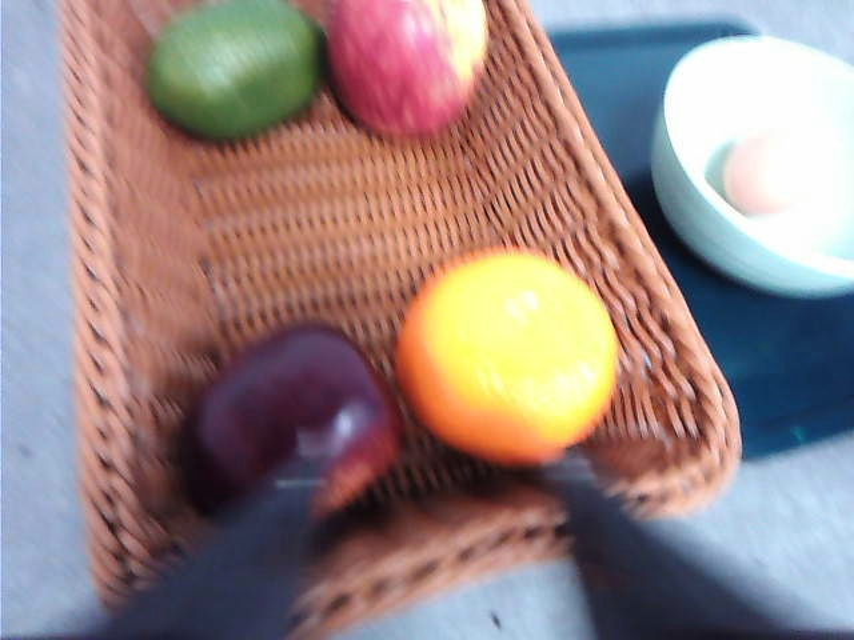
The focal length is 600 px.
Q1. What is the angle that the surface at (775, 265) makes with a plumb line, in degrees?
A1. 17

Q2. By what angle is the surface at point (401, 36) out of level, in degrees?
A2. 48

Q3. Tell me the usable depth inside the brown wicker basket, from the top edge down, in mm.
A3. 54

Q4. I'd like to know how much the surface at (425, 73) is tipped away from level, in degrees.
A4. 70

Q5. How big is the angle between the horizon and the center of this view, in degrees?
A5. 62

